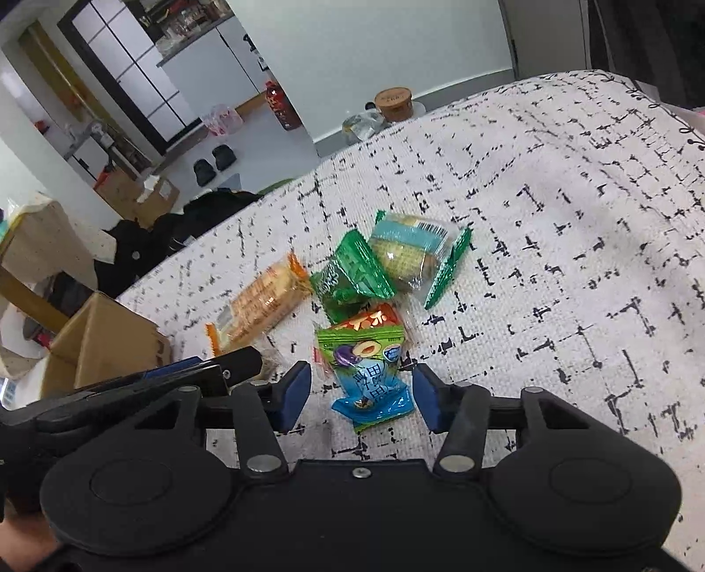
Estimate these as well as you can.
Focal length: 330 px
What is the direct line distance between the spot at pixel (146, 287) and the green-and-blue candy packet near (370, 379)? 36.1 cm
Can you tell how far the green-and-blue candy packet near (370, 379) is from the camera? 16.8 cm
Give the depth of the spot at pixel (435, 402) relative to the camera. 9.4 cm
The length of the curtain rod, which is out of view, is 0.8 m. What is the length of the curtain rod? The curtain rod is 0.8 m long.
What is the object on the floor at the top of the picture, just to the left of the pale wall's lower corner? A red bottle
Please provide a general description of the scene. Several small, individually wrapped snacks lie on a white cloth with black markings, with a black gripper in the foreground. Behind the cloth is an indoor room with a pale floor, light walls and various household items.
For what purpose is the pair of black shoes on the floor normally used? Wearing on the feet
